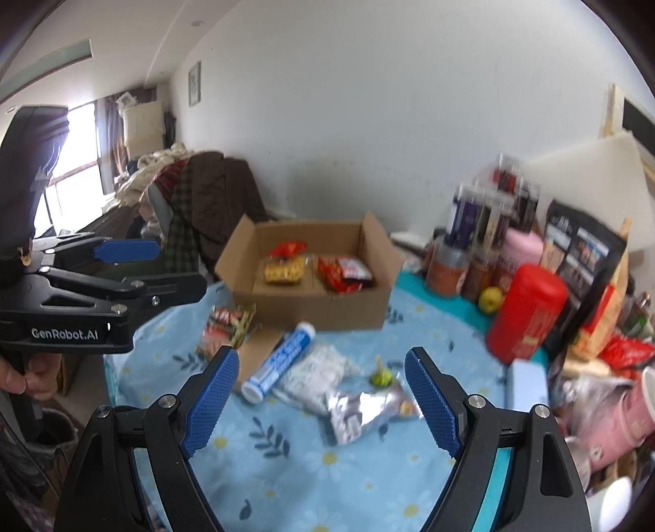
### what's the real distance the point at 159,267 to the point at 244,478
1002 millimetres

### Estimate how far from the lens the point at 444,198 is.
585 millimetres

### What depth would a depth sensor at the camera report for the point at 261,334?
340 millimetres

### Now determine: the point at 159,267 or the point at 539,256, which is farther from the camera?
The point at 159,267

### Which of these two is further from the camera: the point at 177,294, the point at 244,478?
The point at 244,478

### What is the depth value of the point at 280,461?
221 millimetres

### If I drew a straight line from the point at 539,256 to the point at 177,294, how long would it be?
548 millimetres

